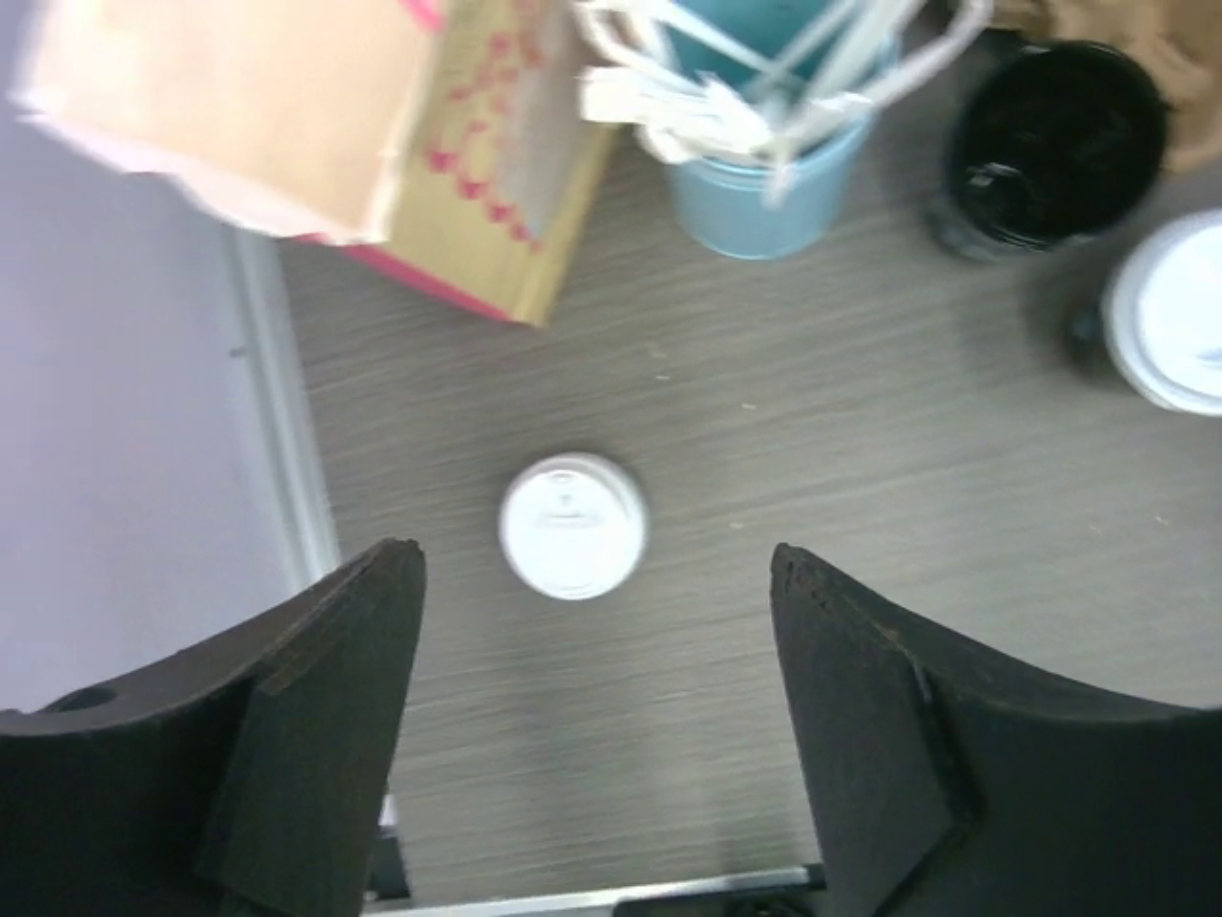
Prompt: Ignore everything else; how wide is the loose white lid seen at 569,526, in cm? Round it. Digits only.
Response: 9

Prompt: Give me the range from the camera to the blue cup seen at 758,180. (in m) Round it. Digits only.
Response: 0.32

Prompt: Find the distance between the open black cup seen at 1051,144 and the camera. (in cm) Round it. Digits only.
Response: 39

